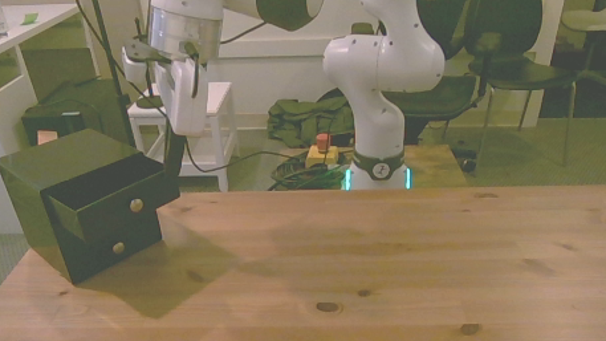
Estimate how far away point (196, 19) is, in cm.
59.8
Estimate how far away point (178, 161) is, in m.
0.71
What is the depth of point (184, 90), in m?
0.58
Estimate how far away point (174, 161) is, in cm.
70.9
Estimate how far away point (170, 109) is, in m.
0.62
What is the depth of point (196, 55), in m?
0.57
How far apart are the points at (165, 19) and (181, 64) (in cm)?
6.1
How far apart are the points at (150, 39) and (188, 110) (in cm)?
11.3
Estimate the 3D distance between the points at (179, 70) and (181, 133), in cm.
12.0
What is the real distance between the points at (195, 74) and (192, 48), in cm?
4.3
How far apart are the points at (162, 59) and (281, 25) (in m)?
0.15
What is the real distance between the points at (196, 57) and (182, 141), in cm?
14.7
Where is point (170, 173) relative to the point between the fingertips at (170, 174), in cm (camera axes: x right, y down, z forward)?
0.3, -0.1, -1.0
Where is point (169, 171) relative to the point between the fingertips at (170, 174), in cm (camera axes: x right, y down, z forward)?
0.1, -0.2, -1.2
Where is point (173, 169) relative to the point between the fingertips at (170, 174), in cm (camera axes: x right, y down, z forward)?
0.7, -0.6, -1.3
